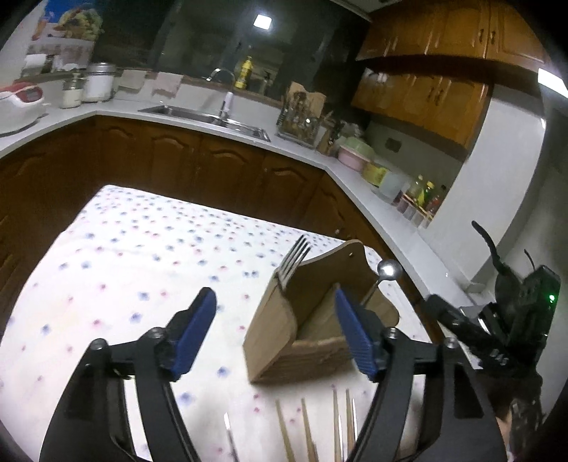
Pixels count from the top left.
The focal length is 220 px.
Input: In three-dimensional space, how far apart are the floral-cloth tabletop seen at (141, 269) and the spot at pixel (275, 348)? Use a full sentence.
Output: The real-world distance between the floral-cloth tabletop seen at (141, 269) and the spot at pixel (275, 348) is approximately 240 mm.
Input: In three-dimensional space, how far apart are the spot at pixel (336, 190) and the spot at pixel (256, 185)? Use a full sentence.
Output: The real-world distance between the spot at pixel (336, 190) and the spot at pixel (256, 185) is approximately 453 mm.
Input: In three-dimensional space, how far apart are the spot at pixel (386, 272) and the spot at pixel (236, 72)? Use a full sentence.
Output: The real-world distance between the spot at pixel (386, 272) and the spot at pixel (236, 72) is approximately 1777 mm.
